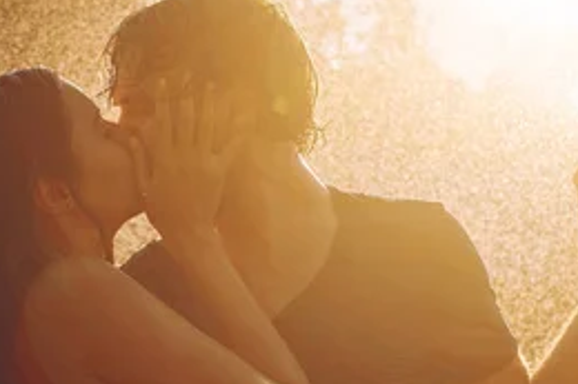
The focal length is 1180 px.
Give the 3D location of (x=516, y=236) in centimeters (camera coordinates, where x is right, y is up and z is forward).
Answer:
(294, -57, 1562)

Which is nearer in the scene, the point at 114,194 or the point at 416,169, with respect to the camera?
the point at 114,194

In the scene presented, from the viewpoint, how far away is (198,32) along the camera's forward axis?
1924mm

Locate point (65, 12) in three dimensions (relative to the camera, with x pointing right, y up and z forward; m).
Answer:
(-3.16, 2.55, 16.54)

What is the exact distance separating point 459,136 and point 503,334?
18.4m

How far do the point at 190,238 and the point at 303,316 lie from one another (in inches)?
8.4

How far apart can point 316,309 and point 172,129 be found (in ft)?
1.17

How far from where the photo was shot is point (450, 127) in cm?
2053

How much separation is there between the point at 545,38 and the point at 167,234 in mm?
4617

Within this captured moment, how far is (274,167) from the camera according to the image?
188 centimetres

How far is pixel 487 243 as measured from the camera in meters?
15.2

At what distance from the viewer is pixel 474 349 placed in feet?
5.90

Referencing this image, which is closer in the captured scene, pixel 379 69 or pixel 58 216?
pixel 58 216

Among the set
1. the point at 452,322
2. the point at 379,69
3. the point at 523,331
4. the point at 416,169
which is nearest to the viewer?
the point at 452,322

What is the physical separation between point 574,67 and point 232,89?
1.13 meters

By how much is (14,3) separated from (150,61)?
15320 millimetres

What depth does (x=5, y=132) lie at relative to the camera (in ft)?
6.35

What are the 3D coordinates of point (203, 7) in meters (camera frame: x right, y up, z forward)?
(-0.14, 0.30, 1.94)

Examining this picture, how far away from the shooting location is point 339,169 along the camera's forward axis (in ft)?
56.8

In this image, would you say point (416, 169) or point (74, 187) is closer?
point (74, 187)

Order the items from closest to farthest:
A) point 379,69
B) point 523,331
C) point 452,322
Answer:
point 452,322 < point 523,331 < point 379,69

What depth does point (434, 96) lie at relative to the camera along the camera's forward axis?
23.4 metres

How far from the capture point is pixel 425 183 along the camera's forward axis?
1732 centimetres
